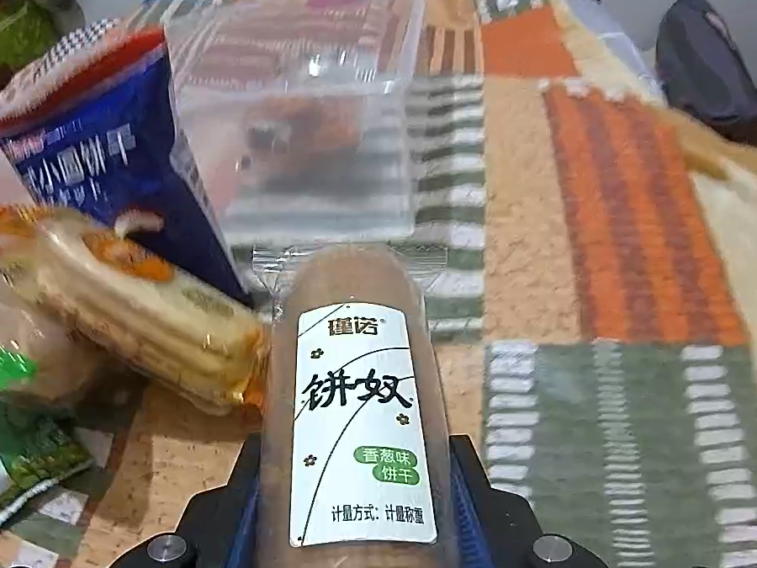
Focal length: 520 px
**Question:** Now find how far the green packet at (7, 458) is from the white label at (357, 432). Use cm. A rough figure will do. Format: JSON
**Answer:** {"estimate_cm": 13}

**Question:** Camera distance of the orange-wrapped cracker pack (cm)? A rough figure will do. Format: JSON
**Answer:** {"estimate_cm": 13}

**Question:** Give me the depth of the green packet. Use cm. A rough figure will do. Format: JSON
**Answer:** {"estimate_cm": 15}

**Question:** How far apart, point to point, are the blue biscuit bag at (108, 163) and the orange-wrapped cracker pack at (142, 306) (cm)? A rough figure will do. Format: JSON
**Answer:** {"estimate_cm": 6}

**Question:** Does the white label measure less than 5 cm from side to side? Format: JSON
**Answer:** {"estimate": true}

